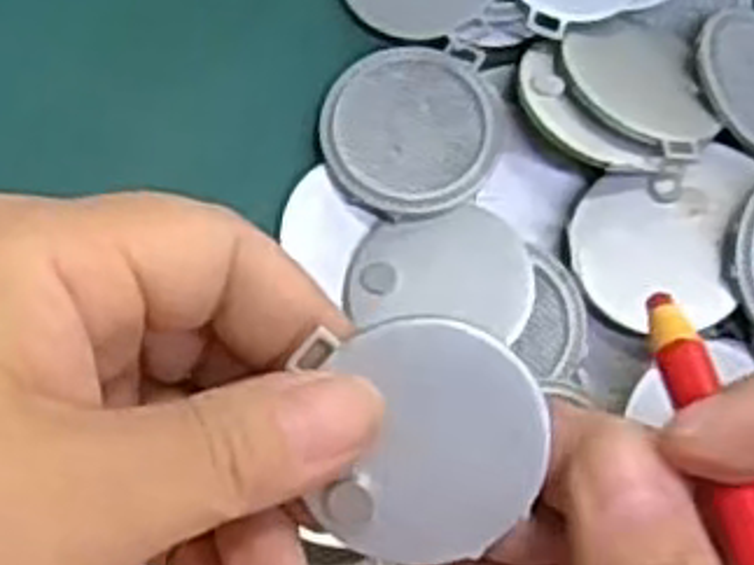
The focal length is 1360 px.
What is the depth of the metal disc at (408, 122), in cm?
31.5
